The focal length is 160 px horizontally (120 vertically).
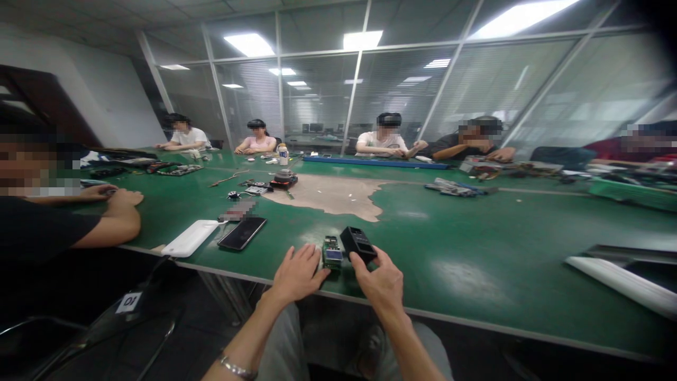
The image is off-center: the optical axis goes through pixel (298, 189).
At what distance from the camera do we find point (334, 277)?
373 millimetres

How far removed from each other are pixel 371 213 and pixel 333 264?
348 mm

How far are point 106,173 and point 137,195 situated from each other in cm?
75.9

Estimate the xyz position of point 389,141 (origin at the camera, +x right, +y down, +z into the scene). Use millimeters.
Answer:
(956, -675, 1725)

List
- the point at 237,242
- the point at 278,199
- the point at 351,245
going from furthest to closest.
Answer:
the point at 278,199, the point at 237,242, the point at 351,245

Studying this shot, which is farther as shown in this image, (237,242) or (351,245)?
(237,242)

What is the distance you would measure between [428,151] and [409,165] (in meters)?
1.191

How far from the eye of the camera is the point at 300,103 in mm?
7285

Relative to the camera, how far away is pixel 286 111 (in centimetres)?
736.9

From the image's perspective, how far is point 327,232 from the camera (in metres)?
0.515

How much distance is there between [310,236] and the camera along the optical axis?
0.490 m

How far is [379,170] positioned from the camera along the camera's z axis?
135.7cm

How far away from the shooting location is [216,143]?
2.878m

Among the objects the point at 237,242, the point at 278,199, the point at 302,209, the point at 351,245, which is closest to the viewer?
the point at 351,245

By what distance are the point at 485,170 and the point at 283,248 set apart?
152.7 cm

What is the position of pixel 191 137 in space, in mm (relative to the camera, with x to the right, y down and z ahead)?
(-1631, -1040, 2480)

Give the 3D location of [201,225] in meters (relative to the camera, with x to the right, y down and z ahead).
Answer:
(-0.295, 0.142, 0.498)

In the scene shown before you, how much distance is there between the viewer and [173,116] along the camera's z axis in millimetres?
2286

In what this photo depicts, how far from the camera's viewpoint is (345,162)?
137.5 centimetres

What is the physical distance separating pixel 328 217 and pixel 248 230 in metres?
0.284

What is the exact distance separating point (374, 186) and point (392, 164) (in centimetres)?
56.5

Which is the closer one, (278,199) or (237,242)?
(237,242)
